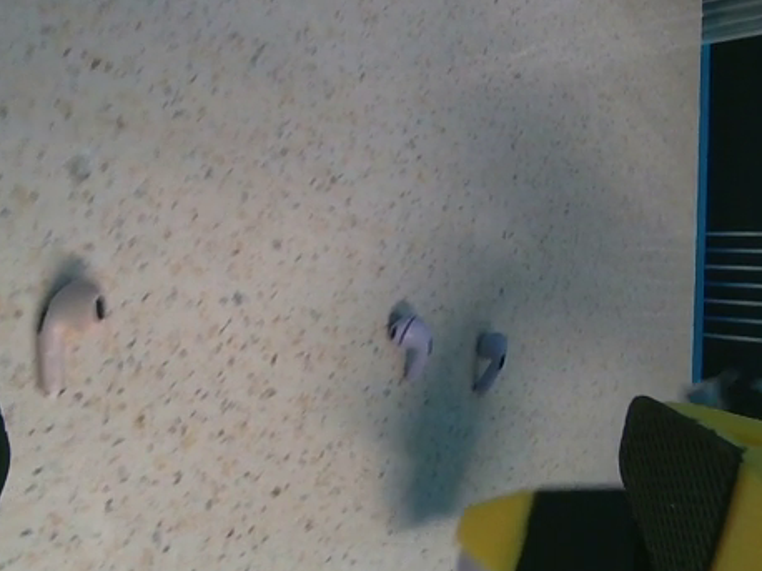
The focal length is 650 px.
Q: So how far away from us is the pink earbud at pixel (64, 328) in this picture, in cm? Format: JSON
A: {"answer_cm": 17.8}
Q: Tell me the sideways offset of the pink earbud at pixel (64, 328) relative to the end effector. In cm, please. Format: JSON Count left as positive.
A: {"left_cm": 6.9}
